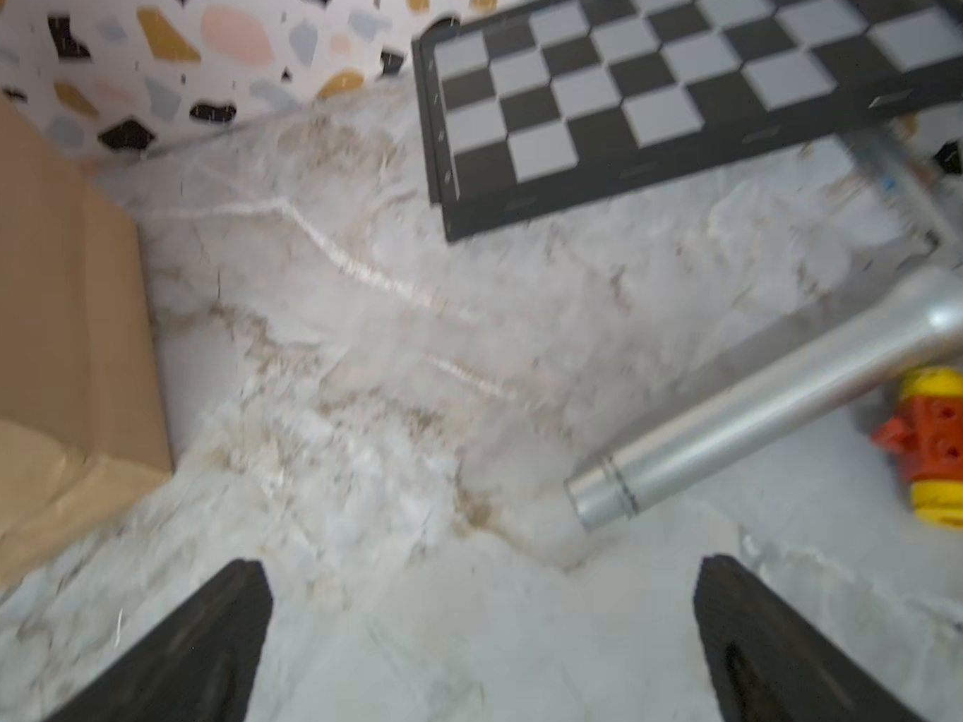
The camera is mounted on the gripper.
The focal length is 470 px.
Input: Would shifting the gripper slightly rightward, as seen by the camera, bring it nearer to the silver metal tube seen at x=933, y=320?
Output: yes
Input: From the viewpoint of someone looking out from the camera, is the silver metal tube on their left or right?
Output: right
